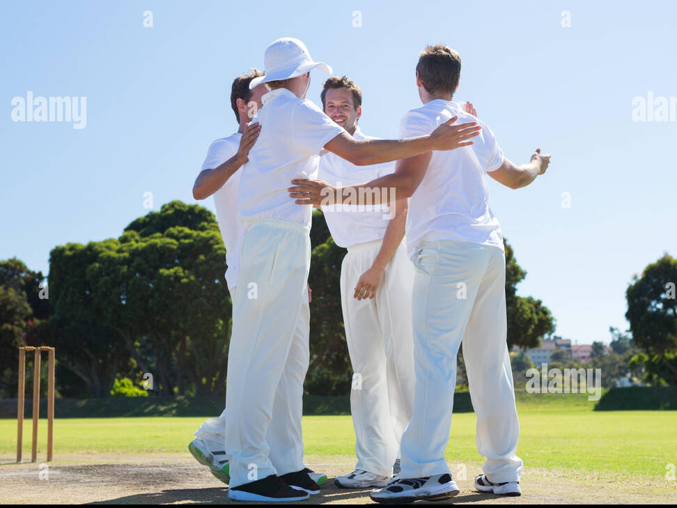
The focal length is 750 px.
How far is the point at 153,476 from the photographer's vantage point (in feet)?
23.7

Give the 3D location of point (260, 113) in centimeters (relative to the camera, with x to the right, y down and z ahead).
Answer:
(-57, -103, 553)

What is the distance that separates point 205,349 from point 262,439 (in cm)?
4743

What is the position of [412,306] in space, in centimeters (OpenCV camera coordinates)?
(54, 38, 543)

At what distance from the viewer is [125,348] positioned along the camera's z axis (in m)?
53.9

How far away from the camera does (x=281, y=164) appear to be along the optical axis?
537cm

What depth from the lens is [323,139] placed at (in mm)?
5176

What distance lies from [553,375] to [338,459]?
2219cm

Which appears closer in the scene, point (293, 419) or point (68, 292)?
point (293, 419)

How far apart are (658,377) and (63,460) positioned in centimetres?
6792

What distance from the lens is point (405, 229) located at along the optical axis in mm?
6133

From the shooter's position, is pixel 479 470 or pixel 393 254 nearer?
pixel 393 254

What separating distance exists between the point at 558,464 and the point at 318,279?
38023mm

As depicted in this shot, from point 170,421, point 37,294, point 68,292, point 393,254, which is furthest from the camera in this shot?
point 37,294

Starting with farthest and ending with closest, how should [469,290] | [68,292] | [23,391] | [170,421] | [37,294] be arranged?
[37,294] > [68,292] > [170,421] > [23,391] > [469,290]

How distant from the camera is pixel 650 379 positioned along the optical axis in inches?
2765

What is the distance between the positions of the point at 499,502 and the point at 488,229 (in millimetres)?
1867

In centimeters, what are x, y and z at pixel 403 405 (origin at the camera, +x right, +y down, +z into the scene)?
(55, 127, 635)

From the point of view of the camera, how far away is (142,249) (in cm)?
4873

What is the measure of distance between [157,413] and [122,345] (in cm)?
1592

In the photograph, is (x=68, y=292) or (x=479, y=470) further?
(x=68, y=292)

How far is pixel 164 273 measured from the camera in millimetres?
46720
